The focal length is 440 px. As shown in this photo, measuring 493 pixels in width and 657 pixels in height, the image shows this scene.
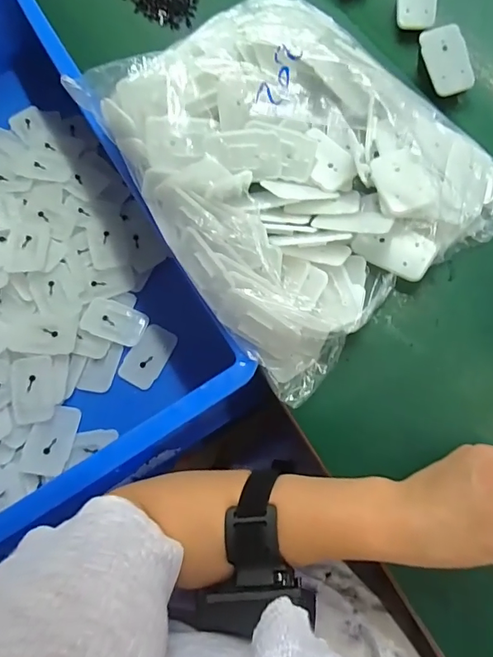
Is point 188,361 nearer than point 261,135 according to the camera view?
No

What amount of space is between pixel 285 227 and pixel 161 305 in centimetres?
21.8

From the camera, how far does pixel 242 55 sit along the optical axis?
0.38 meters

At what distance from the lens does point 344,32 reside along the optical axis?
40.6 centimetres

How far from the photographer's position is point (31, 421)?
19.73 inches

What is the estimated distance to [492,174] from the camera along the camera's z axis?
1.211ft

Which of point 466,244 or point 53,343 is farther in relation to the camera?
point 53,343

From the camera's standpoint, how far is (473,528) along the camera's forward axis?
0.26 metres

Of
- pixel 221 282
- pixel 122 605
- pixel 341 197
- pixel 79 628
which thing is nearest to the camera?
pixel 79 628

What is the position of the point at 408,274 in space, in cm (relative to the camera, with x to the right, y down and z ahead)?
(14.1, -4.7, 36.5)

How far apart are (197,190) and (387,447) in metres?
0.27

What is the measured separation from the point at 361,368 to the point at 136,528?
0.20m

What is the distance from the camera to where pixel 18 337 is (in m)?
0.51

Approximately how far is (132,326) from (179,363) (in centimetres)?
7.0

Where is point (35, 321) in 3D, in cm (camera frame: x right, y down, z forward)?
(-23.3, -1.0, 51.7)

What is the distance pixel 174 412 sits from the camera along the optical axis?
36.6 centimetres

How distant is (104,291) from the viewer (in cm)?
53.9

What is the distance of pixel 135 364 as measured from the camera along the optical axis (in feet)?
1.72

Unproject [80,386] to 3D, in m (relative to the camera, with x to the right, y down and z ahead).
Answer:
(-0.182, 0.061, 0.517)

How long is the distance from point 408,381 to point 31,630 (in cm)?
29.1

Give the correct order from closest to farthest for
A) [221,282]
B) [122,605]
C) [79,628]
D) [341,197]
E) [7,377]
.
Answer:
[79,628]
[122,605]
[221,282]
[341,197]
[7,377]

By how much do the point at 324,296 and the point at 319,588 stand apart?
227 mm

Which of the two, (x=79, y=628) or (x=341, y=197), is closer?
(x=79, y=628)
